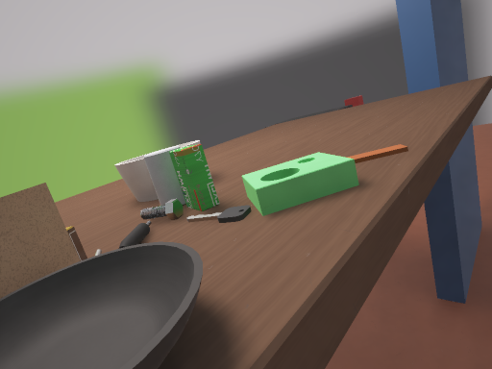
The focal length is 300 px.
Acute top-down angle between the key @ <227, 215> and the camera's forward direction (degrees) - 63 deg
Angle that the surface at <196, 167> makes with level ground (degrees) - 90 deg
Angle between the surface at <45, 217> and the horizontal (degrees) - 90 deg
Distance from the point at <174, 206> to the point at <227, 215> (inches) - 2 in
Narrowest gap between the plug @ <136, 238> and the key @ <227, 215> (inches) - 1 in
